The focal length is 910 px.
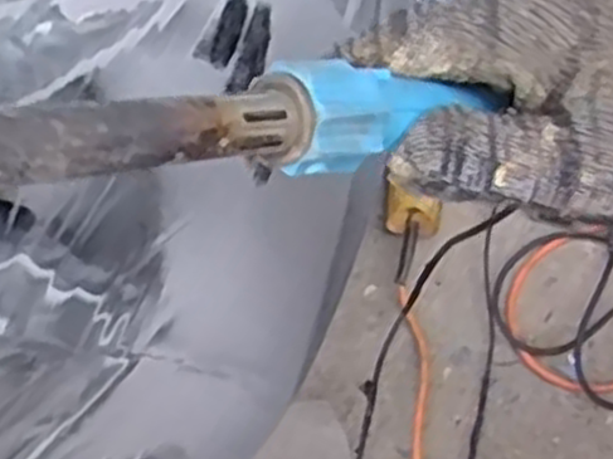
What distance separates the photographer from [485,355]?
854 mm

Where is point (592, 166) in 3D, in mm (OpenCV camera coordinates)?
(84, -19, 263)

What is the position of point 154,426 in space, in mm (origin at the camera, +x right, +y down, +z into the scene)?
(-52, 68, 317)

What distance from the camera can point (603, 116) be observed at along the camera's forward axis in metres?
0.260

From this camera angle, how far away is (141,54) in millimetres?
240

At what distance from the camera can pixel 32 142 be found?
179 mm

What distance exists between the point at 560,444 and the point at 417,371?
151 millimetres

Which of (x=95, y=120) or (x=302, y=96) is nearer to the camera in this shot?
(x=95, y=120)

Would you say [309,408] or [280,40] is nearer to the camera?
[280,40]

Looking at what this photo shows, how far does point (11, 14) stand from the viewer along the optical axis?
0.200 meters

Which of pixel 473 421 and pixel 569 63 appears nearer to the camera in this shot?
pixel 569 63

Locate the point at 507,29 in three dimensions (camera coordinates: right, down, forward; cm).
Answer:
(5.7, -5.6, 26.0)

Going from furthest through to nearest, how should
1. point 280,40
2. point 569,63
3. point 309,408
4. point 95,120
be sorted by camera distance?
1. point 309,408
2. point 280,40
3. point 569,63
4. point 95,120

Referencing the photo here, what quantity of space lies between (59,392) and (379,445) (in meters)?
0.609

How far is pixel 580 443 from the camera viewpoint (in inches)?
31.89

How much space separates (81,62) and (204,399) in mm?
152

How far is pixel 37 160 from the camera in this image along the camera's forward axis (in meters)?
0.180

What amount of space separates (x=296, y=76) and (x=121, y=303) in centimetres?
8.2

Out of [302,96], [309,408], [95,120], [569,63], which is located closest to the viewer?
[95,120]

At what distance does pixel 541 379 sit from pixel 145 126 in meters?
0.708

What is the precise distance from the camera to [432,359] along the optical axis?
858 mm

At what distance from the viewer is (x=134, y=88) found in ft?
0.785

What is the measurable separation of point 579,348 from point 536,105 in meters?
0.620
